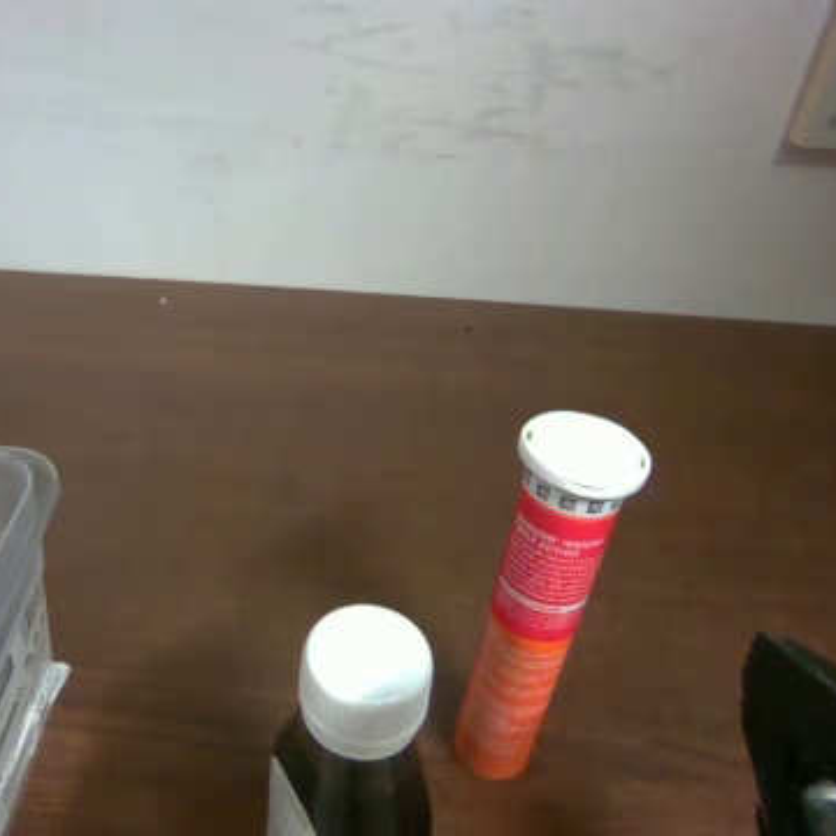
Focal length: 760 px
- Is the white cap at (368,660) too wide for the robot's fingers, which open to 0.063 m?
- no
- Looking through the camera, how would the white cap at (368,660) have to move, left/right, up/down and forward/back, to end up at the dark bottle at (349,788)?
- left: 0.004 m, down: 0.030 m, forward: 0.003 m
